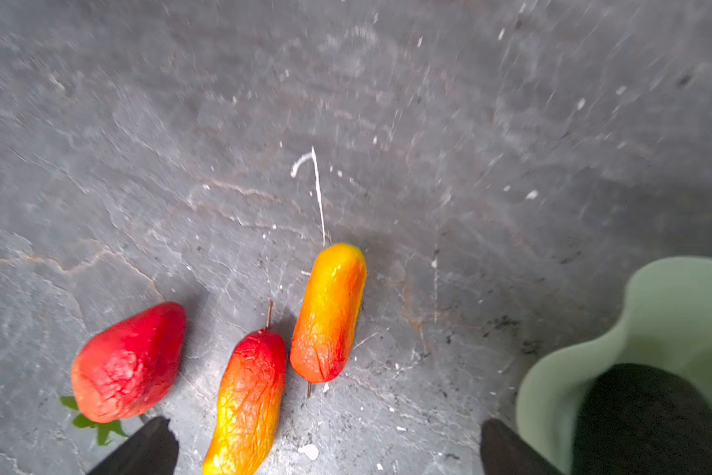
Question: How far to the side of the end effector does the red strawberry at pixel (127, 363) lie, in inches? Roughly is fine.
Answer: Roughly 5 inches left for the red strawberry at pixel (127, 363).

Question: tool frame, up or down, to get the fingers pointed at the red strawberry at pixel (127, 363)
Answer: In the tool frame, pointing straight at the red strawberry at pixel (127, 363) requires the gripper to move down.

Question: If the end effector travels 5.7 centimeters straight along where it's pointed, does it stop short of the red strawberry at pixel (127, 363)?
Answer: yes

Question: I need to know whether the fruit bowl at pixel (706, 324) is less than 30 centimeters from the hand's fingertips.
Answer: yes

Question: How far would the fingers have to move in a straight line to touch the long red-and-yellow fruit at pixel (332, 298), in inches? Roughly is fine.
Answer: Roughly 3 inches.

